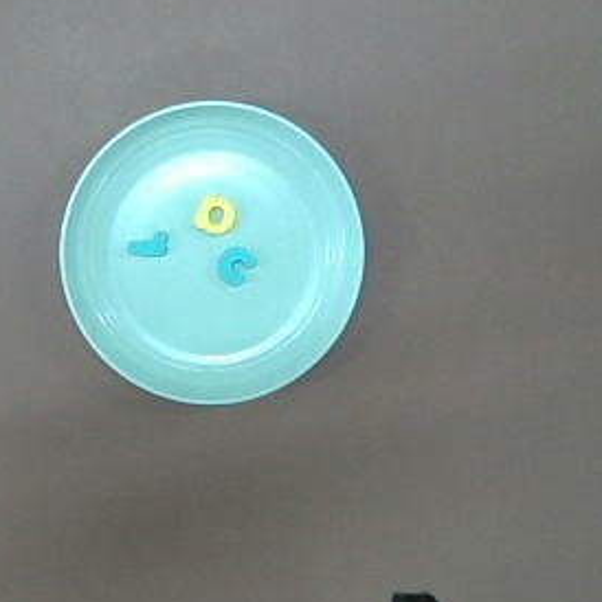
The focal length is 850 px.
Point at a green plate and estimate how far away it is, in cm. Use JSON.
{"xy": [205, 315], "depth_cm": 57.5}
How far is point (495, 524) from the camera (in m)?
0.605
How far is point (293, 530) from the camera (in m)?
0.601
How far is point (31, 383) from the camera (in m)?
0.585
